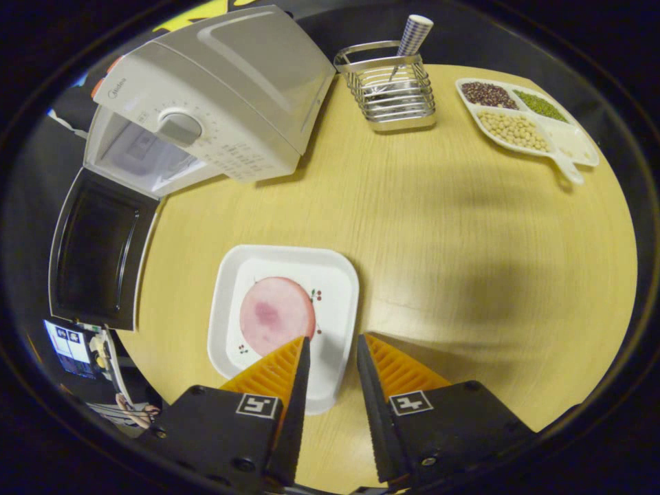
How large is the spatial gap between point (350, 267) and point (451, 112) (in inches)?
8.96

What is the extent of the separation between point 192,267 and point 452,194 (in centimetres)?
32.5

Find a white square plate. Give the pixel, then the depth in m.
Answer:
(328, 275), 0.176 m

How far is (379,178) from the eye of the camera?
0.188 meters

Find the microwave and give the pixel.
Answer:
(225, 89)

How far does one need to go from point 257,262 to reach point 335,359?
0.413 feet

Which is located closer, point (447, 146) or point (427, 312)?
point (427, 312)

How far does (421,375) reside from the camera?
0.286ft

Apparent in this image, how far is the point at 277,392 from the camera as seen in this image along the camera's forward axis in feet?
0.256

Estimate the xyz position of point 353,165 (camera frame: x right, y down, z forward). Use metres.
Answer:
(0.023, -0.092, 0.204)

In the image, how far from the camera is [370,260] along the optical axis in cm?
16.9

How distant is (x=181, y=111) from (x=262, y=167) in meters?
0.108

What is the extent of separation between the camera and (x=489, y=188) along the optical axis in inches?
5.60

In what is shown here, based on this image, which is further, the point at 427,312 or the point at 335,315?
the point at 335,315

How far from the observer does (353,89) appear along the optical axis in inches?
6.16

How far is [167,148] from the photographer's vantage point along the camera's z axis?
0.314m

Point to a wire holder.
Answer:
[394,96]

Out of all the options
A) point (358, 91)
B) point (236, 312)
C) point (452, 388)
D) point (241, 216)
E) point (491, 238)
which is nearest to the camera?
point (452, 388)

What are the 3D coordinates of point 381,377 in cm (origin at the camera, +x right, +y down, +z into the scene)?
(2.7, 7.4, 9.1)

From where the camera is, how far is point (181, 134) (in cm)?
12.5
